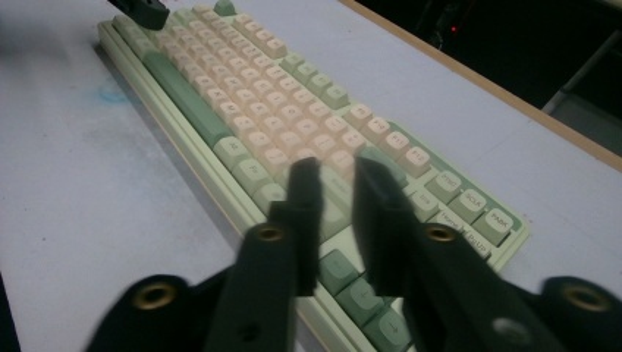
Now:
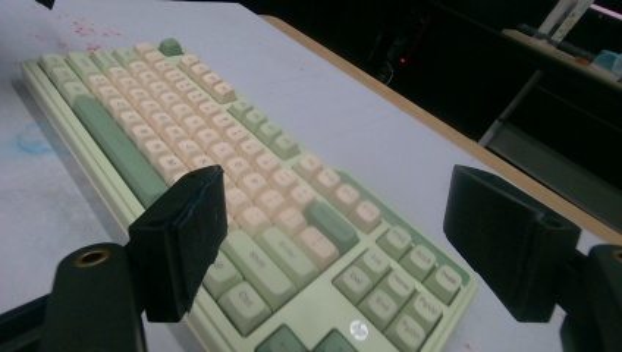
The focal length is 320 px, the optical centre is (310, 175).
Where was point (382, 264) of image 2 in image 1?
[430, 204]
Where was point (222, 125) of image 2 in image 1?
[275, 76]
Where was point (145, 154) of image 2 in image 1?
[208, 101]
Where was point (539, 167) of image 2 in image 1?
[608, 143]
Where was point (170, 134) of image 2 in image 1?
[229, 84]
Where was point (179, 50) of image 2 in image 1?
[232, 11]
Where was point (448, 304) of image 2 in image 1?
[497, 245]
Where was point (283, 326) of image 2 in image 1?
[336, 250]
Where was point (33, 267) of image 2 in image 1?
[120, 192]
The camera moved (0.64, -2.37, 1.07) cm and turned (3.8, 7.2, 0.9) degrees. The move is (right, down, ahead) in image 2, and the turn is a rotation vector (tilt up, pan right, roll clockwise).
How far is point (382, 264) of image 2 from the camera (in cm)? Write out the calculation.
Match in image 1: (430, 204)
Lens distortion: small
Without the rotation = (430, 204) rotated by (-3.8, -7.2, -0.9) degrees = (387, 223)
Parallax in y = 223 − 264 = -41 px
Pixels from centre = 223 − 175 = 48 px
Depth = (focal length × move down − pixels from centre × move ahead) / parallax = (320 × (-2.37) − 48 × 1.07) / (-41) = (-758.4 − 51.36) / (-41) = -809.76 / (-41) = 19.8 cm
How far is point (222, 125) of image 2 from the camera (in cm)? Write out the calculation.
Match in image 1: (275, 76)
Lens distortion: small
Without the rotation = (275, 76) rotated by (-3.8, -7.2, -0.9) degrees = (233, 98)
Parallax in y = 98 − 125 = -27 px
Pixels from centre = 98 − 175 = -77 px
Depth = (focal length × move down − pixels from centre × move ahead) / parallax = (320 × (-2.37) − (-77) × 1.07) / (-27) = (-758.4 − (-82.39)) / (-27) = -676.01 / (-27) = 25.0 cm
